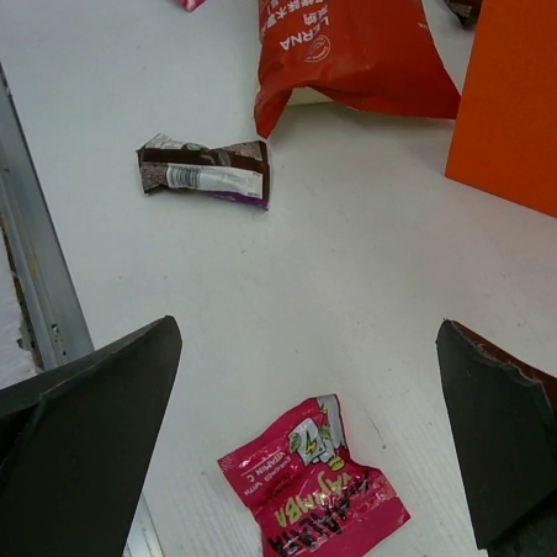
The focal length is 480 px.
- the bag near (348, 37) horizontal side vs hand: right
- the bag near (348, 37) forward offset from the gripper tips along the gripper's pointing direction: 30.6cm
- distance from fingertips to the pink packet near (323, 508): 18.9cm
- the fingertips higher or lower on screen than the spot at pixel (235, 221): lower
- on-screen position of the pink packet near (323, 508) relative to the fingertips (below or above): below
